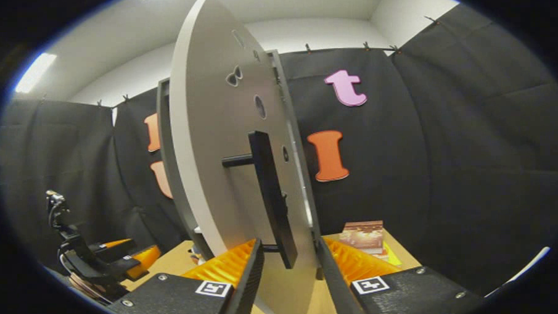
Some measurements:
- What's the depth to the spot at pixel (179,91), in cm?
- About 11.7 cm.
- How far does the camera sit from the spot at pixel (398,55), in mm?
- Roughly 889 mm from the viewpoint.
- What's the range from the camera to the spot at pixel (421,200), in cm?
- Estimated at 83.0 cm.
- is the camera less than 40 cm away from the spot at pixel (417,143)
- no
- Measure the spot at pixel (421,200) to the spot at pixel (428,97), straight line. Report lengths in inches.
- Straight line: 24.9 in.
